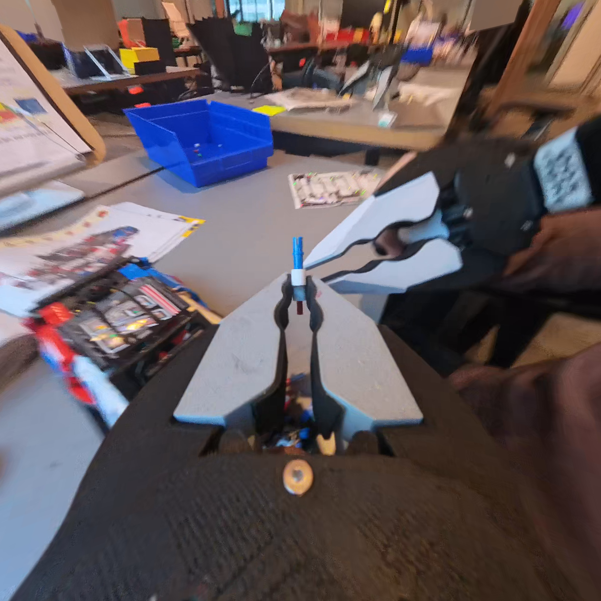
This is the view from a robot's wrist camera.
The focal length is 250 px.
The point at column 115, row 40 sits 151.5 cm from the camera.
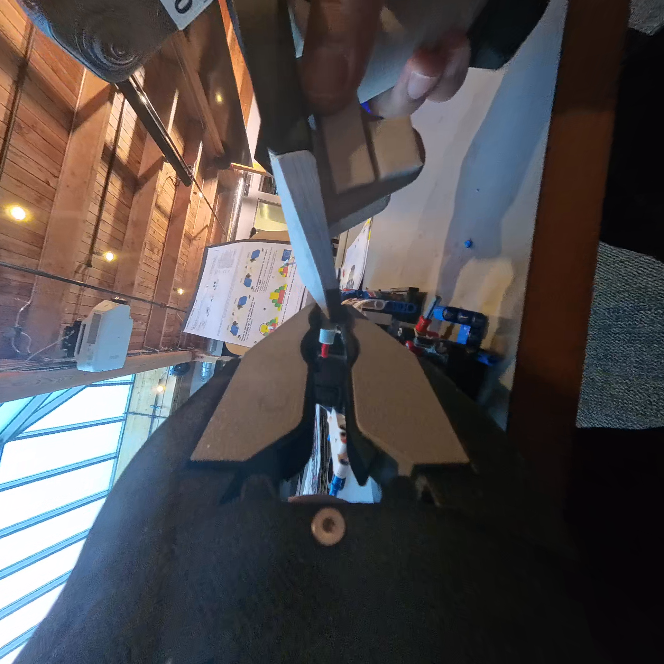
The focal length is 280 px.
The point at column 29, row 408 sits 469.8 cm from the camera.
